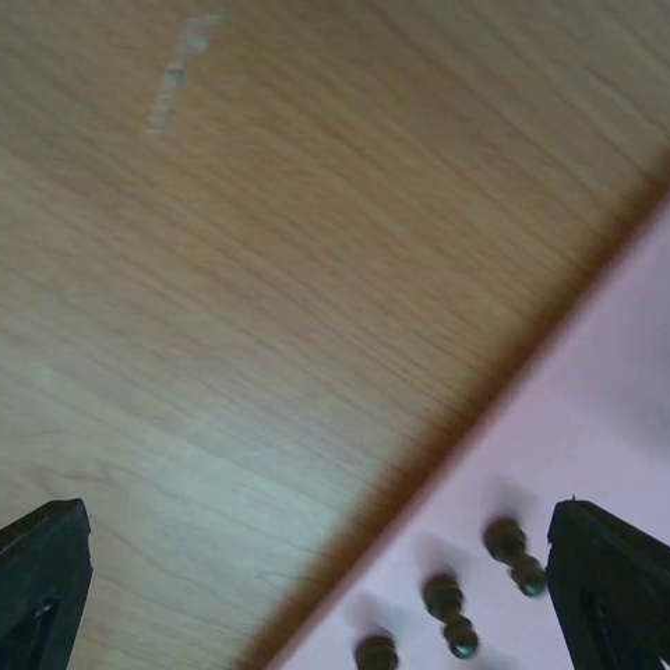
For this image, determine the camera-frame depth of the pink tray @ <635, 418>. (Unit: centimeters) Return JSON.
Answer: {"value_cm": 19.4}
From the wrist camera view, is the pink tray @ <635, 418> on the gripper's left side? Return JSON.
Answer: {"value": false}
